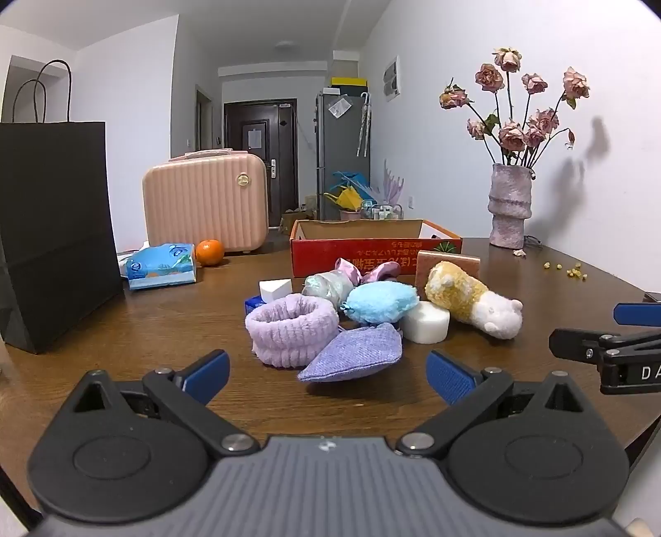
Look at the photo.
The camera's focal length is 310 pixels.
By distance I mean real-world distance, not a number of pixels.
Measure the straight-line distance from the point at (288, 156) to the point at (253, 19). It's about 2.49 m.
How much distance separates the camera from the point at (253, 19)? I'd say 2.41 m.
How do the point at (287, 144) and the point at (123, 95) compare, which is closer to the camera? The point at (123, 95).
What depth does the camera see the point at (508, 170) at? That's 0.72 m.
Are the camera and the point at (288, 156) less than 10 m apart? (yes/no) Yes
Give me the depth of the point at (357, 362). Close to 0.25 m.
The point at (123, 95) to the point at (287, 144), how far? Around 2.89 m, point to point.
